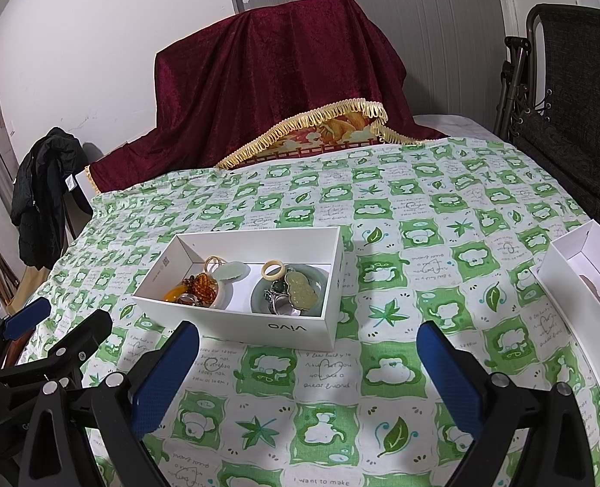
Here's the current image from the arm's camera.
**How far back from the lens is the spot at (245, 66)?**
15.2 in, roughly.

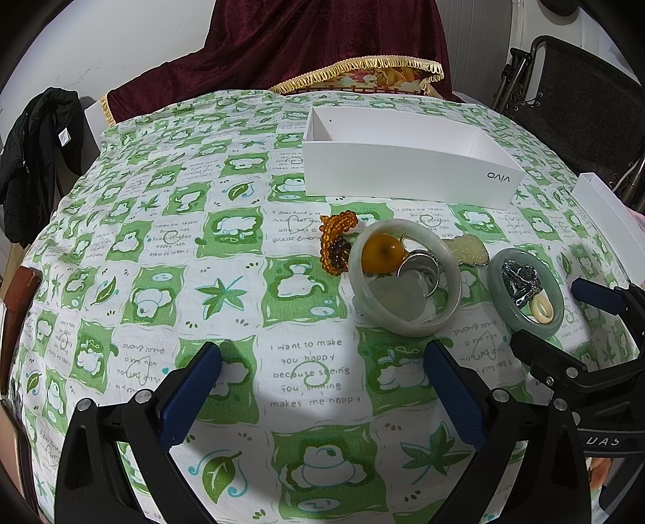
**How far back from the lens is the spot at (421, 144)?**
8.9 in, roughly.

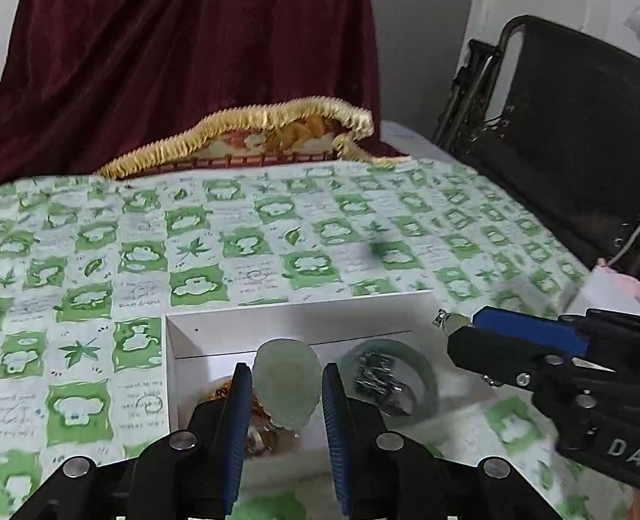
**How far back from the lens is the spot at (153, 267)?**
10.9 in, roughly.

